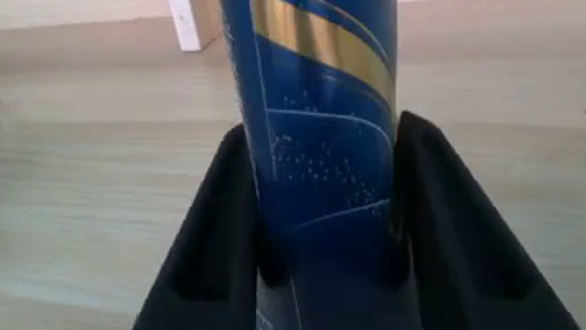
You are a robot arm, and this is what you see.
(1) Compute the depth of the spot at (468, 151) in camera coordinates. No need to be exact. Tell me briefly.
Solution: I'd say 25 cm.
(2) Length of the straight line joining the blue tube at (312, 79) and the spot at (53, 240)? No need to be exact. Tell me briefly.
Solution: About 19 cm apart.
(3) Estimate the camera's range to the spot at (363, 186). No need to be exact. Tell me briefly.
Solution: 10 cm.
